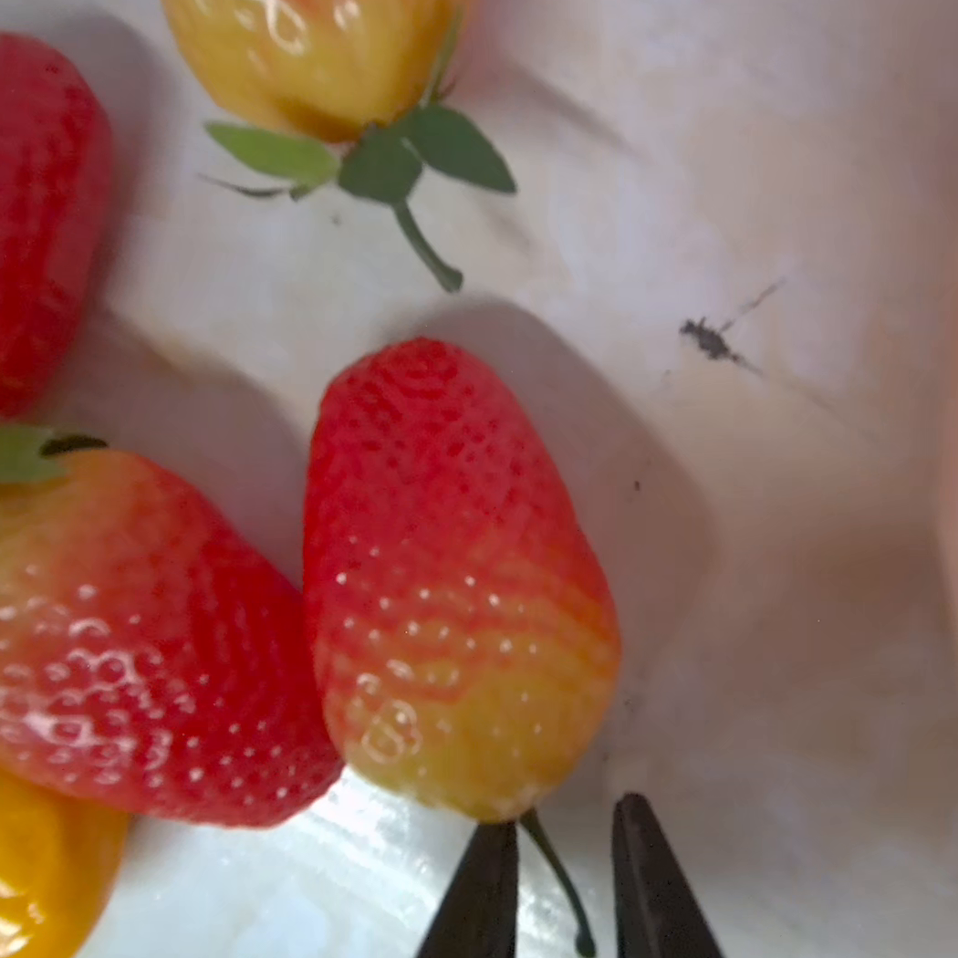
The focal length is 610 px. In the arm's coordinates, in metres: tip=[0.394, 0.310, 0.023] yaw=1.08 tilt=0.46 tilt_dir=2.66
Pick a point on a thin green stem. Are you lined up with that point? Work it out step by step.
Thin green stem: pixel (572, 901)
Where the gripper would land: (571, 811)
Error right in the image: about 0.000 m
Error up in the image: about -0.015 m
Image right, in the arm's axes = (cos(yaw), sin(yaw)) = (cos(1.08), sin(1.08)) = (0.471, 0.882)
Image up, in the arm's axes = (-sin(yaw), cos(yaw)) = (-0.882, 0.471)
Move = error right * image right + error up * image up = 0.000 * (0.471, 0.882) + (-0.015) * (-0.882, 0.471) = (0.013, -0.007) m
Target = tip + move = (0.394, 0.310) + (0.013, -0.007) = (0.407, 0.303) m
Distance to move = sqrt(0.013^2 + (-0.007)^2) = 0.015 m
Lined up (within 0.02 m)? 0.015 < 0.02, so yes
